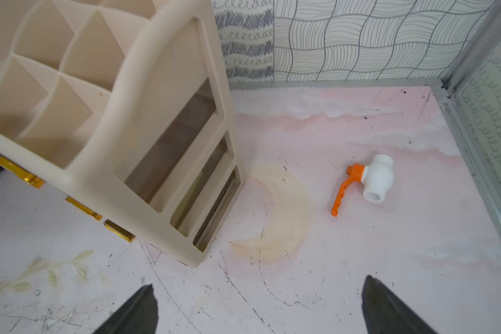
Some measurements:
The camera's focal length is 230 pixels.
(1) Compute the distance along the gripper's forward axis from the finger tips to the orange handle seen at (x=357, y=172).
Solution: 26.7 centimeters.
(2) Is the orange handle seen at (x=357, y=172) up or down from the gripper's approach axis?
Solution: Move the gripper down.
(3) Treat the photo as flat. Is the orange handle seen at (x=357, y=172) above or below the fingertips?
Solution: In the photo, the orange handle seen at (x=357, y=172) is above the fingertips.
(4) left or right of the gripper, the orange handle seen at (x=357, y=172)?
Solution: Right, judging by the image.
